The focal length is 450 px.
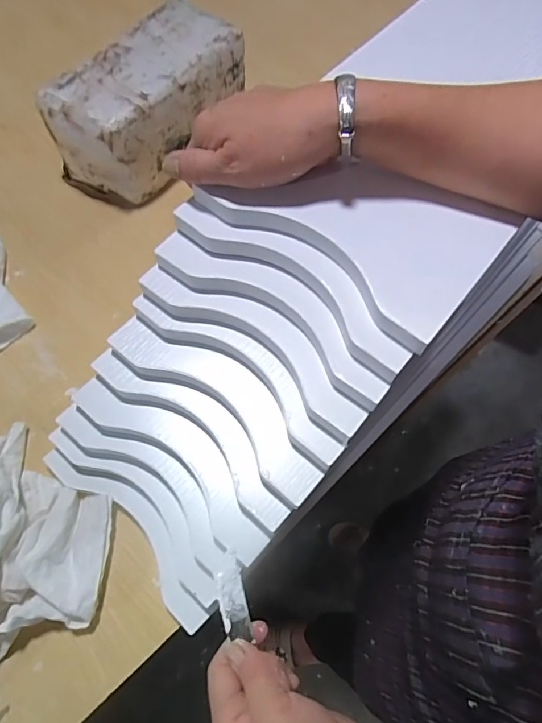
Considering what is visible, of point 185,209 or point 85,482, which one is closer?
point 185,209

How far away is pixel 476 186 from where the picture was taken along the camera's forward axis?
299 millimetres

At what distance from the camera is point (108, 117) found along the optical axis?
0.452 metres

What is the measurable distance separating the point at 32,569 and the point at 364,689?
0.531 meters

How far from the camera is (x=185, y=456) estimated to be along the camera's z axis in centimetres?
34.6

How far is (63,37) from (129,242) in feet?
1.291

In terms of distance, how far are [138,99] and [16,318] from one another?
24.2 centimetres

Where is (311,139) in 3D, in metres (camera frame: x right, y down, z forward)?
(0.025, -0.132, 0.282)

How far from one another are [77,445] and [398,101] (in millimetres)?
337

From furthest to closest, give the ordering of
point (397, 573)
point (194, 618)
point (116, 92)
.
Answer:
point (397, 573) → point (116, 92) → point (194, 618)

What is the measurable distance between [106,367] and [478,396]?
4.507 feet

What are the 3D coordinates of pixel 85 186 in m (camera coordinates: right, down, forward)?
(-0.211, -0.196, 0.536)

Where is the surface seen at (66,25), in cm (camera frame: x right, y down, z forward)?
(-29.3, -47.9, 69.6)

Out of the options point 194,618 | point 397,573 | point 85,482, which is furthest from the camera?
point 397,573

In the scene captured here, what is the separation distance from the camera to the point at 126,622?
13.56 inches

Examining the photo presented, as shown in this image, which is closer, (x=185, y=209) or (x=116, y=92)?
(x=185, y=209)

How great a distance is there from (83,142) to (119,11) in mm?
405

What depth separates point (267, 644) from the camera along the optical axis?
3.365 ft

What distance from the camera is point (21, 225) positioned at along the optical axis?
520 millimetres

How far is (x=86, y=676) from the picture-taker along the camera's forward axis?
329 millimetres

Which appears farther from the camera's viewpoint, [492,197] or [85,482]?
[85,482]

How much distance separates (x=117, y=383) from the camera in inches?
13.93

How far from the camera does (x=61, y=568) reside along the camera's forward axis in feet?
1.130
